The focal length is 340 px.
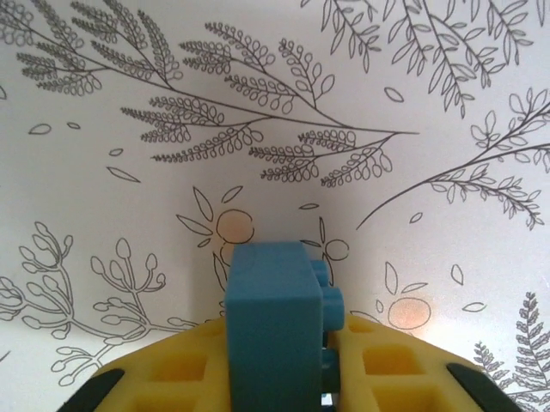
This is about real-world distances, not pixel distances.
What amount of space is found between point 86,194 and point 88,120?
0.020 metres

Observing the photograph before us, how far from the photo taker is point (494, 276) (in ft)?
0.319

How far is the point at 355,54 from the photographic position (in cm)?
8.4

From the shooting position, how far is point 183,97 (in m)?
0.086

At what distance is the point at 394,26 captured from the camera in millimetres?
82

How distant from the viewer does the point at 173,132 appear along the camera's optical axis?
88mm

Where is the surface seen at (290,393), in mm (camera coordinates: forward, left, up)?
(68, -2, -39)

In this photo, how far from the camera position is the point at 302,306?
65 mm

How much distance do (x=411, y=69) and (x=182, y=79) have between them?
0.058 m

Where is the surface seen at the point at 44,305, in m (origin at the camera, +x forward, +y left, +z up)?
(0.099, 0.070, -0.030)

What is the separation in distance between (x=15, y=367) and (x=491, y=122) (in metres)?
0.157

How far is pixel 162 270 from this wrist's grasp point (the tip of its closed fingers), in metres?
0.038

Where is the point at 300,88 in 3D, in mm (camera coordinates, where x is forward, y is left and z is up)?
(86, -6, 30)

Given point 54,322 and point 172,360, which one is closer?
point 172,360

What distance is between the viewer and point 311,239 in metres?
0.094

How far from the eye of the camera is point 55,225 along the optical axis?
93 millimetres

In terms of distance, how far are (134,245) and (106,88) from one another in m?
0.043

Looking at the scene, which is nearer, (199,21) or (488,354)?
(199,21)

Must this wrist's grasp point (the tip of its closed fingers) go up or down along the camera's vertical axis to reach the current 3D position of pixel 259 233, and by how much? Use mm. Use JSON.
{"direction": "up", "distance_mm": 27}

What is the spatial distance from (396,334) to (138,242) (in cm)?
7.2

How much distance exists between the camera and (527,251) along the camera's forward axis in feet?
0.314

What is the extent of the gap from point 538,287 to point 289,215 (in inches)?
3.04

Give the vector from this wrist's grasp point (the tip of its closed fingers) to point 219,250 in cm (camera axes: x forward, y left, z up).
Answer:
(0.1, 1.8, 2.2)

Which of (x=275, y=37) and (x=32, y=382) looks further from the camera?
(x=32, y=382)

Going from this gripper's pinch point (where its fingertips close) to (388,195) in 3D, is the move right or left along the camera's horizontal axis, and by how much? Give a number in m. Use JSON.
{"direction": "right", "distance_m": 0.029}
